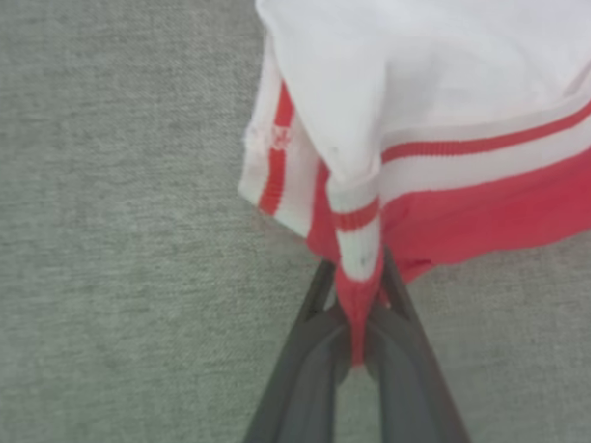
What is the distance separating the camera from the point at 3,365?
12.4cm

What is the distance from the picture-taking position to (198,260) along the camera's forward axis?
12.2 cm

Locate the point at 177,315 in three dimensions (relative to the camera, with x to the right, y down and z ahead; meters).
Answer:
(-0.031, 0.025, 0.122)

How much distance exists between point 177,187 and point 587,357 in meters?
0.13

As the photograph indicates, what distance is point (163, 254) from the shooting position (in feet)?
0.40

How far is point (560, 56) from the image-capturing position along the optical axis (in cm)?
11.4

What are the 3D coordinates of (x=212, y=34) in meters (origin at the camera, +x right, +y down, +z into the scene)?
(-0.023, -0.054, 0.128)

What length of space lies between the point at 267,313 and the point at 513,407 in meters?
0.08

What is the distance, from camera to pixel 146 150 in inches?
4.95

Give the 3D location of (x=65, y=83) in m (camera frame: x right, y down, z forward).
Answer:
(-0.063, -0.039, 0.130)

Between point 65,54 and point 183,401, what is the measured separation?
10.2 cm

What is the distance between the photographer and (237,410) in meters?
0.12

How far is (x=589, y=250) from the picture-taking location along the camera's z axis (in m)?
0.12

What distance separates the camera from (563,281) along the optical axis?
0.377ft

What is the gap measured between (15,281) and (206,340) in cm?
5.3

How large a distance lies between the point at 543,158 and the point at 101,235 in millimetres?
124

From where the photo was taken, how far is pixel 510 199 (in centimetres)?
11.3
